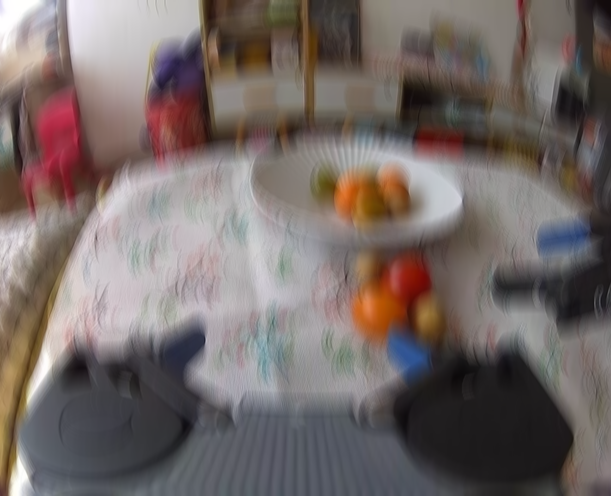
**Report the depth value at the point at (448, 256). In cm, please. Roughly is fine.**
23 centimeters

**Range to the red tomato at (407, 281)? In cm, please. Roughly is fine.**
18 centimeters

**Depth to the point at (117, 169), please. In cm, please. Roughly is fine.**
125 centimeters

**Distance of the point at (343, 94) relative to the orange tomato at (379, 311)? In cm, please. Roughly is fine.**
106 centimeters

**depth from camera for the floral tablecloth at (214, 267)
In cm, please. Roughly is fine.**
22 centimeters

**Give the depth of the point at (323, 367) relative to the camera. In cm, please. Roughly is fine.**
16 centimeters

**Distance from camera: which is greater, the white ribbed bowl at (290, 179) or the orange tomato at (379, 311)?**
The white ribbed bowl

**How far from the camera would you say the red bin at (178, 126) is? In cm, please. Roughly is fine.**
97 centimeters

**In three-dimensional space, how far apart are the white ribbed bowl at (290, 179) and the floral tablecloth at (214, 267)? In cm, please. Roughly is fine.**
13 centimeters

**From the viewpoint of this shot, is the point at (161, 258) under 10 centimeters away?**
No

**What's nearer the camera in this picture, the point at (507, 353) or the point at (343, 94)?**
The point at (507, 353)

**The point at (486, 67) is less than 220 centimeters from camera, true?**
Yes

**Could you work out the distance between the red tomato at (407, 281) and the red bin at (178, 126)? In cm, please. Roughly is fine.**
111 centimeters

